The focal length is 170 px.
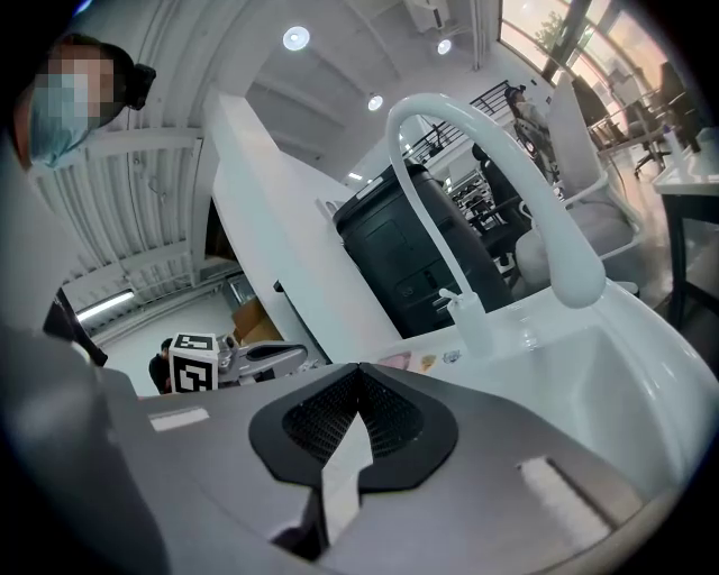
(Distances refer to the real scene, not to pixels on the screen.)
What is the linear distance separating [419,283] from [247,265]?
136.7cm

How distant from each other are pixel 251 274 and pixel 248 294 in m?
0.84

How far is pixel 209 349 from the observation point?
0.16 metres

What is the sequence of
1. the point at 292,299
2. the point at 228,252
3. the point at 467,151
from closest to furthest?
the point at 292,299, the point at 228,252, the point at 467,151

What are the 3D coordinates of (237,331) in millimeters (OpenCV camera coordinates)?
(-1073, 476, 1262)

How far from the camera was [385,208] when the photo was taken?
68.8 cm

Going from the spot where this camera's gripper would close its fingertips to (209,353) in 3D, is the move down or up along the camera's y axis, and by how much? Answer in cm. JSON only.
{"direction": "down", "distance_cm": 3.9}

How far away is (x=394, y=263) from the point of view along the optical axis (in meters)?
0.73

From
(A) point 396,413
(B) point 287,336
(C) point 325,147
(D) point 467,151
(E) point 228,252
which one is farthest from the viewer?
(C) point 325,147

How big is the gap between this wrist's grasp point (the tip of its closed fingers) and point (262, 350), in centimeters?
21.6

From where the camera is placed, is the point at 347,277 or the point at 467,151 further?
the point at 467,151

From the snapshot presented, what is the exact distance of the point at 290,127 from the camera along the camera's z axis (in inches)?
138.29

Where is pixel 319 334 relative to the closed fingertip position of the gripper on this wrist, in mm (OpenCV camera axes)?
(-155, 174, 546)

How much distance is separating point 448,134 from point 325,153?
4011 mm

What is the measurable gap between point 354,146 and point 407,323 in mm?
5798

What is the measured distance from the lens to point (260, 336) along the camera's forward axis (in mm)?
1303

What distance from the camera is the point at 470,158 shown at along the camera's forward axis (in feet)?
12.81

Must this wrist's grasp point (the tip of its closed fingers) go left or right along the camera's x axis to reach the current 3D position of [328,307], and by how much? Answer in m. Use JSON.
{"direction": "left", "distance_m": 0.102}

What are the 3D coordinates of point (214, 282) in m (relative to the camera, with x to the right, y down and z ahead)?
(-2.689, 0.087, 2.557)

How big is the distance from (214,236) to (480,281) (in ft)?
9.85

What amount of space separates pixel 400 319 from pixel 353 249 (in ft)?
1.31

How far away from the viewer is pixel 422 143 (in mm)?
4331

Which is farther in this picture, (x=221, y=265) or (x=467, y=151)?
(x=467, y=151)

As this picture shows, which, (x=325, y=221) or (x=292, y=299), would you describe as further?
(x=325, y=221)

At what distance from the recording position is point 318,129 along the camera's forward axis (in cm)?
403.0

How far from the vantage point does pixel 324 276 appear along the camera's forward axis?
1.952 feet

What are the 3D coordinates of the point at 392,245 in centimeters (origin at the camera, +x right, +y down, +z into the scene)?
(14.0, -14.0, 71.3)
